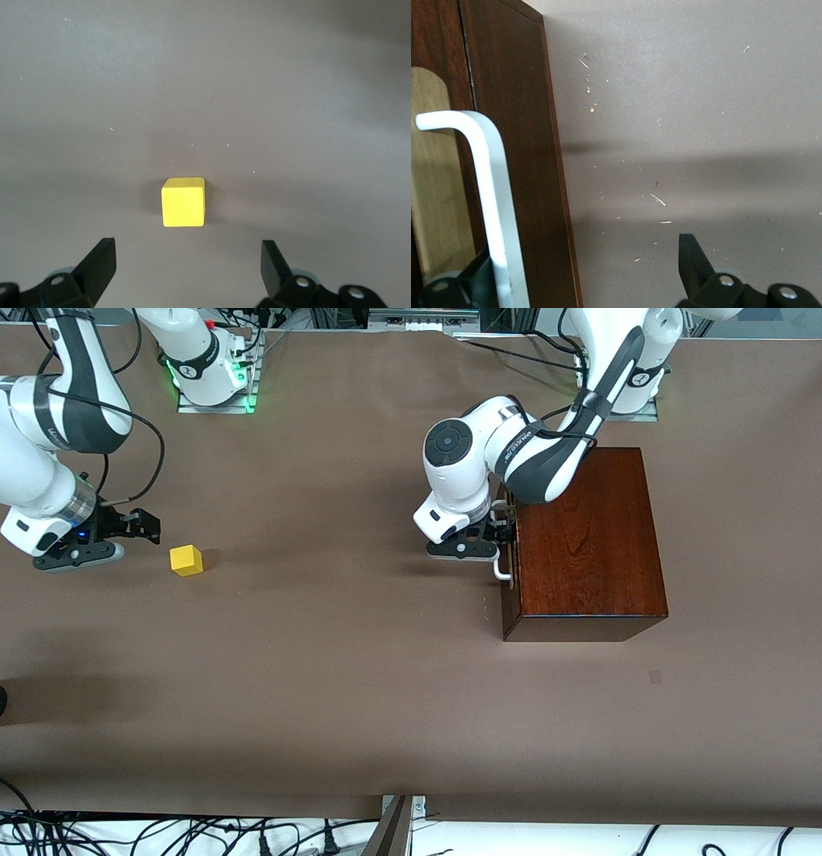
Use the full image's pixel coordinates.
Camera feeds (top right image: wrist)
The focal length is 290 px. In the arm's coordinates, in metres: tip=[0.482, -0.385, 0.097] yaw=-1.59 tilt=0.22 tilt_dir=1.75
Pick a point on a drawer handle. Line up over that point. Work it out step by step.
Drawer handle: pixel (488, 199)
Going straight down, the gripper lands at: (627, 187)
Offset right in the picture ~ -0.033 m
Offset up in the picture ~ 0.041 m, after correcting for the viewing angle (in raw pixels, the point is below the landing spot)
Picture right, in the arm's axes = (cos(yaw), sin(yaw)) = (cos(-1.59), sin(-1.59)) = (-0.019, -1.000)
Picture up, in the arm's axes = (-sin(yaw), cos(yaw)) = (1.000, -0.019)
Move = offset right * picture right + offset up * picture up = -0.033 * (-0.019, -1.000) + 0.041 * (1.000, -0.019) = (0.042, 0.032) m
Goal = tip + move = (0.482, -0.385) + (0.042, 0.032) = (0.524, -0.353) m
Distance to move = sqrt(0.042**2 + 0.032**2) = 0.053 m
Lined up before moving (within 0.02 m)? 0.053 >= 0.02, so no
